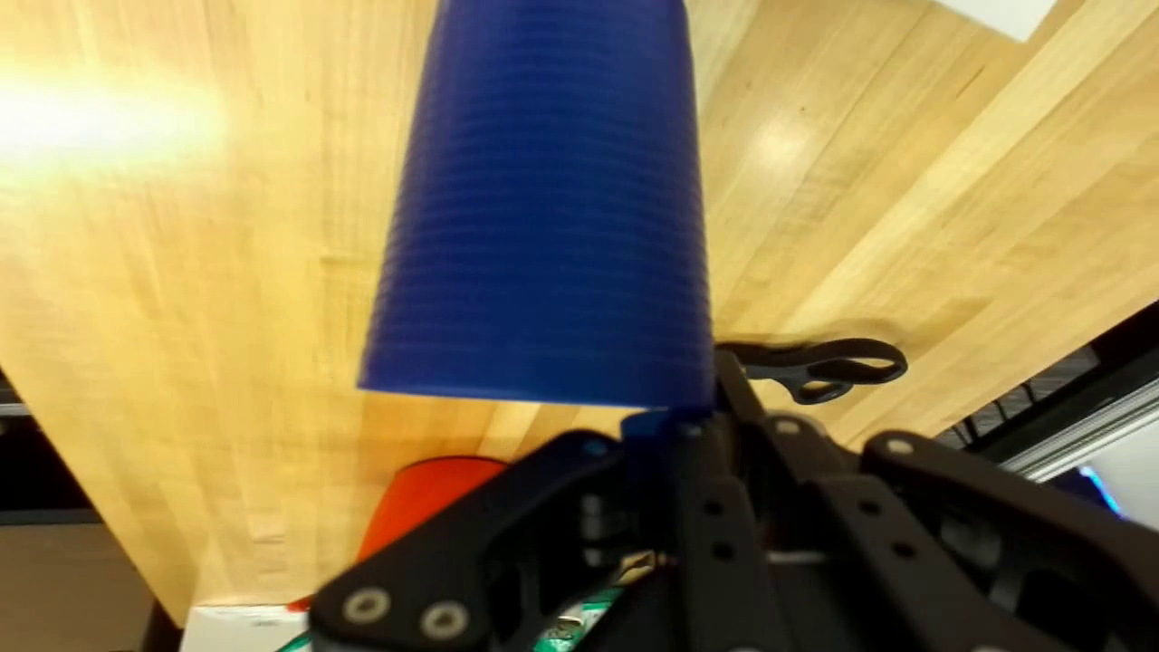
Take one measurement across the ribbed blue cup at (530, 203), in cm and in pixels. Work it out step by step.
Real size ≈ 6.5 cm
Opposite edges: (397, 203), (701, 203)
Apparent size = 701 − 397 = 304 px
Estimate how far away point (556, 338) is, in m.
0.116
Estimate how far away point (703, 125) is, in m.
0.248
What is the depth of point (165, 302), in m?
0.310
